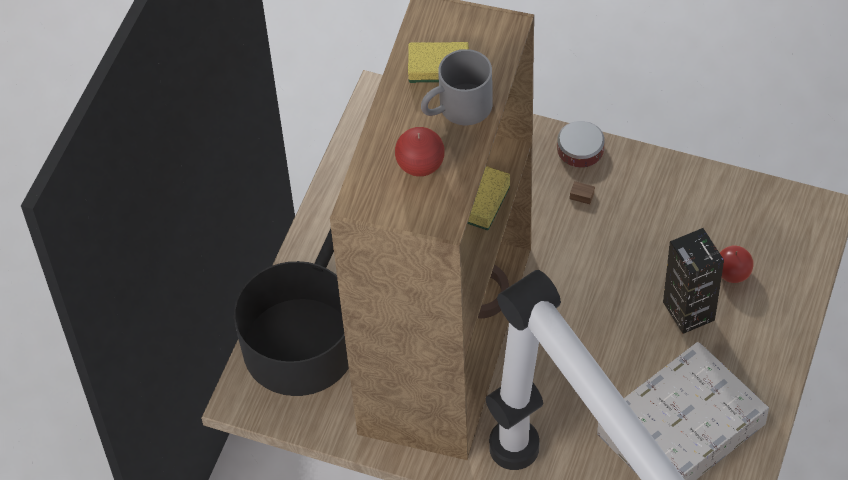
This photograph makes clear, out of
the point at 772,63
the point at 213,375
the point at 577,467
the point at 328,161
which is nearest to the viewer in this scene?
the point at 577,467

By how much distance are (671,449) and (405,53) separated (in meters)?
0.797

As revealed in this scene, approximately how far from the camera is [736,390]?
11.317 ft

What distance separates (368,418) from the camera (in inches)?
135.25

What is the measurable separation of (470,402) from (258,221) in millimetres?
871

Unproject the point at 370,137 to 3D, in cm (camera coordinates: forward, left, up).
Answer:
(304.1, 7.8, 14.9)

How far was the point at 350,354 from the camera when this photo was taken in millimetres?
3274

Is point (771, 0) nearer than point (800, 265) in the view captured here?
No

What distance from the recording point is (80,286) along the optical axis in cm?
337.8

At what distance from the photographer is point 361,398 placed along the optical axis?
3.385 metres

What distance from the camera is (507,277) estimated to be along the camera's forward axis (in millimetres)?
3651

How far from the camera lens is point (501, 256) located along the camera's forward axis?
367.6 centimetres

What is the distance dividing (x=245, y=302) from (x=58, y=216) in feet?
1.478

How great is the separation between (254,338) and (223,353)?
2.090ft

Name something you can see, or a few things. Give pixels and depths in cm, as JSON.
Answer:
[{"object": "box", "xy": [693, 280], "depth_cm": 344.5}, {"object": "block", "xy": [582, 192], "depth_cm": 372.9}]

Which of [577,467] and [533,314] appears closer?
[533,314]

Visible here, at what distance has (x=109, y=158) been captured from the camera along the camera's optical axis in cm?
335.2

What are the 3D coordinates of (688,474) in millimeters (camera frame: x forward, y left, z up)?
(3380, -426, -378)
